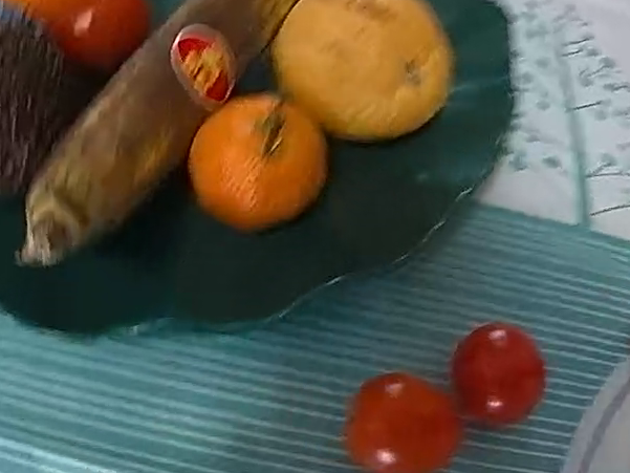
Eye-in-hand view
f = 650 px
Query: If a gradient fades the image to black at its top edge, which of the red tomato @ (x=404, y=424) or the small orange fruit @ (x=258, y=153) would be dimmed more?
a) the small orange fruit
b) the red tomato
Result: a
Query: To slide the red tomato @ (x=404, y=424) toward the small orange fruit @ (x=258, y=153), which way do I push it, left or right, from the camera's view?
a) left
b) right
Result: a
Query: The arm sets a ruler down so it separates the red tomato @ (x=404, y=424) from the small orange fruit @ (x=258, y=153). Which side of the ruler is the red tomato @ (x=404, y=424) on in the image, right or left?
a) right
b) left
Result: a
